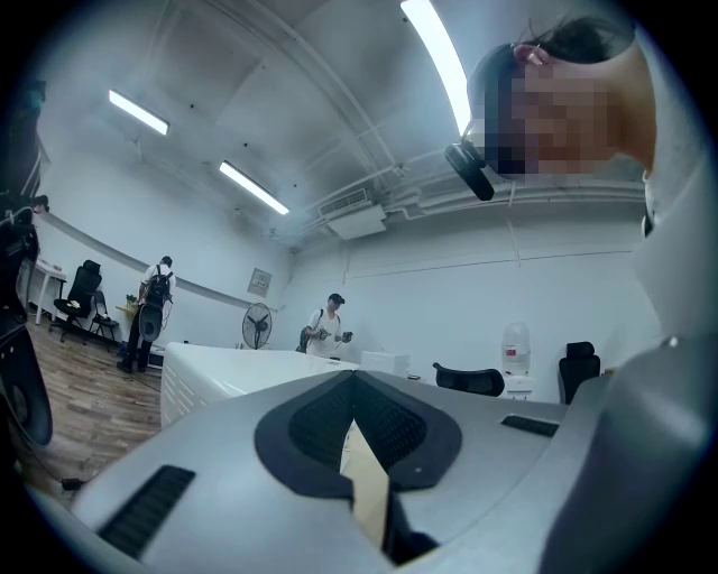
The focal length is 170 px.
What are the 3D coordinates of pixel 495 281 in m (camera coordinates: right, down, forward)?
(1.753, -0.071, 1.810)

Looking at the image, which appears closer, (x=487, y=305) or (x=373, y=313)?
(x=487, y=305)

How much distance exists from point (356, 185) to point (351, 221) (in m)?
0.614

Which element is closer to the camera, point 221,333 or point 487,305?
point 487,305

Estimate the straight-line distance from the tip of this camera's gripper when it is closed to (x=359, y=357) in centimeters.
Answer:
260.5

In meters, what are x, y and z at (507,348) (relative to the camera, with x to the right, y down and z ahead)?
(1.525, 0.619, 1.334)

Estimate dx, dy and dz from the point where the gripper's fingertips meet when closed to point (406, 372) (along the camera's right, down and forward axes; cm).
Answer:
(46.7, 77.7, 139.7)

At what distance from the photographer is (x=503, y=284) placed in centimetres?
174.4

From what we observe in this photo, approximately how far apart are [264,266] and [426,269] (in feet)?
11.692

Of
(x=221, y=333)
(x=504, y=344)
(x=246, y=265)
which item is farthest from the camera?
(x=246, y=265)

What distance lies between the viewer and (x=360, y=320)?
271.0 centimetres

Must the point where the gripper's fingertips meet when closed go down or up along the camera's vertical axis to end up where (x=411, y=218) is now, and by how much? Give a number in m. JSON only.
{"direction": "up", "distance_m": 1.055}

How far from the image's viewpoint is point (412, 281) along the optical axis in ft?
8.047

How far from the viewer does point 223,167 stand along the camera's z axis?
5.358 ft

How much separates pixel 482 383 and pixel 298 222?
3954mm

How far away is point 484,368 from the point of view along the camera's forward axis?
5.270 feet

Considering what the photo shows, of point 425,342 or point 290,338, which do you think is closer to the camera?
point 425,342

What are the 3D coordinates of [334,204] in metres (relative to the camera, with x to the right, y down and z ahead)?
(-0.359, -1.306, 2.488)

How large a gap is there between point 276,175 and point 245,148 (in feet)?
2.310

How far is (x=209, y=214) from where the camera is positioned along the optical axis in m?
2.635

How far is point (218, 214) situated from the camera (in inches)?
109.90

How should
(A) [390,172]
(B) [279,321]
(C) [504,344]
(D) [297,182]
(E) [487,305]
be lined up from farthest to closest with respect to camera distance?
(B) [279,321], (D) [297,182], (A) [390,172], (E) [487,305], (C) [504,344]

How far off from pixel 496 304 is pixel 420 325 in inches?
40.26

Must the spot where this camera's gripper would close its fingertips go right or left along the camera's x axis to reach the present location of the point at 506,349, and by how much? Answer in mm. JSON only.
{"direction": "right", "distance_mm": 1516}

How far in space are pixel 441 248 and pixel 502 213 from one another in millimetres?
1099

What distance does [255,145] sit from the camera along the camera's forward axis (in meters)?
1.903

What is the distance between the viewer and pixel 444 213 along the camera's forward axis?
8.135ft
